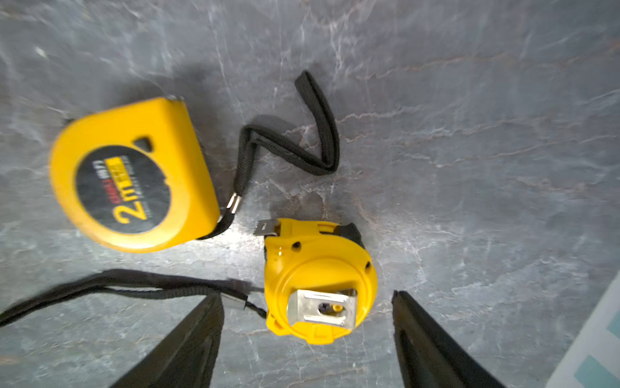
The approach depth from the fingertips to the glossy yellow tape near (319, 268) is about 1.4 centimeters.
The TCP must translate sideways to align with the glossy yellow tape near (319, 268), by 0.6 centimeters to the right.
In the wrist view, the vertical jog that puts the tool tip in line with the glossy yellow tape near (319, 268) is 1.0 centimeters up.
